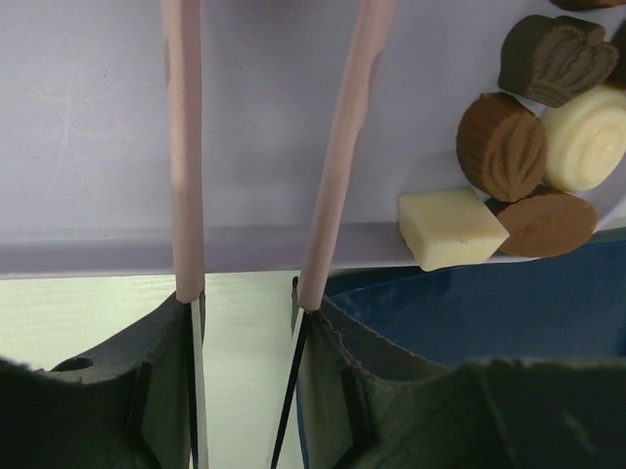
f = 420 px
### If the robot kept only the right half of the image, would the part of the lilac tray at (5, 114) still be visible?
no

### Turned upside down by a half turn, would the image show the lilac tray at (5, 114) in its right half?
yes

